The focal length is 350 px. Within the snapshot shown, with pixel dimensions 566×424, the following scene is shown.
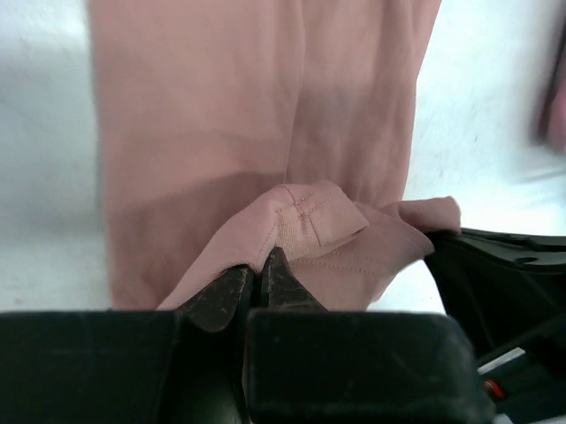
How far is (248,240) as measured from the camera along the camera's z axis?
0.128 meters

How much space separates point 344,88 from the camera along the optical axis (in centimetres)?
21.8

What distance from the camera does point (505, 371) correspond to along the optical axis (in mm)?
143

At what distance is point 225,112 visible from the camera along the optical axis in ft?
0.621

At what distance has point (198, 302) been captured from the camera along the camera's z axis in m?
0.086

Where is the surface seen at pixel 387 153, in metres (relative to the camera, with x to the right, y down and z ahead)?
(0.078, -0.044, 0.243)

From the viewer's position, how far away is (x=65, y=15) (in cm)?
14.5

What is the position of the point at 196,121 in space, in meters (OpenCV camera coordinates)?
(-0.042, -0.050, 0.184)

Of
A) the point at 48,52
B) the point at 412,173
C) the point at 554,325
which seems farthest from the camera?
the point at 412,173

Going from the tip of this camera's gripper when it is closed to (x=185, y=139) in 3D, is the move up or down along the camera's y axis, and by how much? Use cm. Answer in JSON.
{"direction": "up", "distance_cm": 5.7}

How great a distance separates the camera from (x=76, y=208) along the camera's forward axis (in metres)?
0.171

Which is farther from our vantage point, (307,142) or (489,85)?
(489,85)

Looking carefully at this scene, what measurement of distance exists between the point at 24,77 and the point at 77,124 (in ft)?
0.086

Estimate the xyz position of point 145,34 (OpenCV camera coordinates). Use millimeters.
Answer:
(-61, -85, 161)

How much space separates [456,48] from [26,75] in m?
0.273

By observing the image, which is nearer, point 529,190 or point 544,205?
point 529,190

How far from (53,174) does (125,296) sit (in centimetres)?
7.4

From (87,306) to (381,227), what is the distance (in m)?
0.163

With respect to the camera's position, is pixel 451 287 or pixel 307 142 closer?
pixel 451 287

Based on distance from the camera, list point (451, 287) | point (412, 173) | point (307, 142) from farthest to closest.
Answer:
point (412, 173) → point (307, 142) → point (451, 287)

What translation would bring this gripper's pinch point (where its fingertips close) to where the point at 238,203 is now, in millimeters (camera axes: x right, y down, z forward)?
(-17, -24, 58)

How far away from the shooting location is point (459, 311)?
18.3 centimetres

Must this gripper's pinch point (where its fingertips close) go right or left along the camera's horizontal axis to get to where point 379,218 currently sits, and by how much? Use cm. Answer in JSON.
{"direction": "right", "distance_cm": 5.8}

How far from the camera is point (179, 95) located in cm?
17.7

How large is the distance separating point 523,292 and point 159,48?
199mm

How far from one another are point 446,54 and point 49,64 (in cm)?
25.3

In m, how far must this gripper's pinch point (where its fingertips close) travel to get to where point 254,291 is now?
0.039
